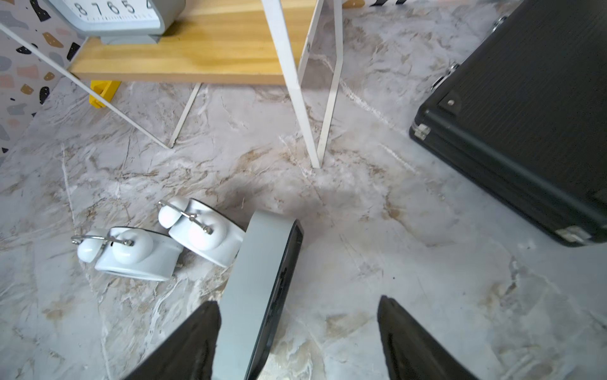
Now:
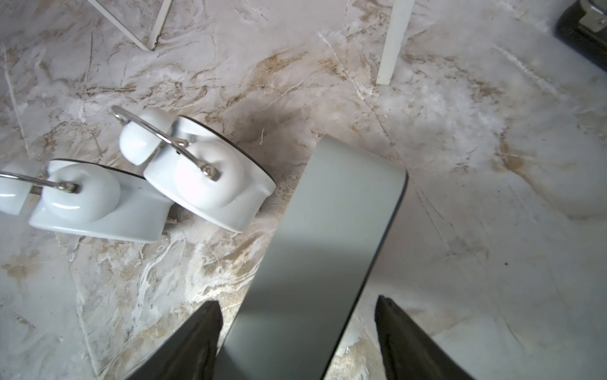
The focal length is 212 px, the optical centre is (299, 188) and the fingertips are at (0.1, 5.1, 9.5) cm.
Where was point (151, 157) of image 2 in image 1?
[175, 223]
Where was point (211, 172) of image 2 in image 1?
[208, 230]
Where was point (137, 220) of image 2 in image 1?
[160, 262]
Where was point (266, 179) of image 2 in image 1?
[240, 232]
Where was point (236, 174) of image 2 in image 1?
[222, 230]
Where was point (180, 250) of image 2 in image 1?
[183, 286]
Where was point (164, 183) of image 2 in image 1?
[181, 237]
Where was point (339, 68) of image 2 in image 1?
[291, 158]
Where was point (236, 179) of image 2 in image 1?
[221, 233]
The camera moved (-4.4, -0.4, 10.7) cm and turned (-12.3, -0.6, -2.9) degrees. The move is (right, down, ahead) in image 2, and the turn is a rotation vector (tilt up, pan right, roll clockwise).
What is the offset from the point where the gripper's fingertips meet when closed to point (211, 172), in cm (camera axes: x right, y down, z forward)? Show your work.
In image 1: (208, 230)
Lens distortion: small
With the camera's turn undone = (208, 230) rotated by (12.3, 0.6, 2.9) degrees = (211, 179)
Parallax in y = 179 − 172 = 7 px, too small to triangulate
Depth ≈ 10.8 cm
Right of the camera = (x − centre x) × depth / focal length = (211 − 299) × 10.8 / 212 = -4.5 cm
Down from the camera = (y − centre y) × depth / focal length = (172 − 188) × 10.8 / 212 = -0.8 cm
Offset = (right, down, depth) − fingertips = (-4.5, -0.8, 10.8) − (0.1, 5.1, 9.5) = (-4.6, -5.9, 1.3) cm
Would closing now pinch that exact spot? no
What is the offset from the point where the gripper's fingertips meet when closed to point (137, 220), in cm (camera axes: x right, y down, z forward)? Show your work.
In image 1: (160, 262)
Lens distortion: small
With the camera's turn undone = (160, 262) rotated by (12.3, 0.6, 2.9) degrees = (167, 207)
Parallax in x = 167 − 137 = 30 px
Pixels from centre = 167 − 299 = -132 px
Depth = (focal length × move right − pixels from centre × move ahead) / parallax = (212 × (-4.4) − (-132) × 10.7) / 30 = (-932.8 − (-1412.4)) / 30 = 479.6 / 30 = 16.0 cm
Right of the camera ≈ -12.3 cm
Down from the camera ≈ 2.2 cm
Offset = (right, down, depth) − fingertips = (-12.3, 2.2, 16.0) − (0.1, 5.1, 9.5) = (-12.4, -2.9, 6.5) cm
Would closing now pinch that exact spot? no
